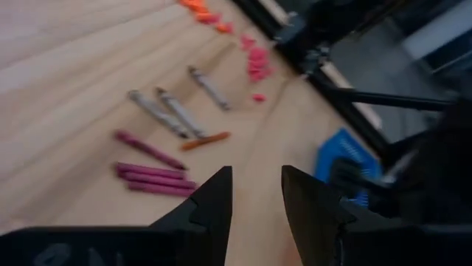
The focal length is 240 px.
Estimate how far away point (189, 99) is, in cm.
34.9
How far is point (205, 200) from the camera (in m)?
0.070
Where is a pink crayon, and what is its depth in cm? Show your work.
Pixel: (123, 167)
Endpoints: (115, 169), (184, 172)
Size in the image = sqrt((184 - 115)^2 + (172 - 169)^2) = 69 px
Physical size ≈ 7.5 cm
Distance = focal length * physical size / size in the image = 240 * 7.5 / 69 = 26.1 cm
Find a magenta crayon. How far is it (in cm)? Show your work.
Pixel: (123, 136)
Endpoints: (115, 131), (186, 168)
Size in the image = sqrt((186 - 115)^2 + (168 - 131)^2) = 80 px
Physical size ≈ 9.0 cm
Distance = focal length * physical size / size in the image = 240 * 9.0 / 80 = 27.0 cm
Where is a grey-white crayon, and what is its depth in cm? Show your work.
Pixel: (148, 106)
Endpoints: (129, 91), (187, 135)
Size in the image = sqrt((187 - 129)^2 + (135 - 91)^2) = 73 px
Physical size ≈ 9.1 cm
Distance = focal length * physical size / size in the image = 240 * 9.1 / 73 = 29.9 cm
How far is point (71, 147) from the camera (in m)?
0.235
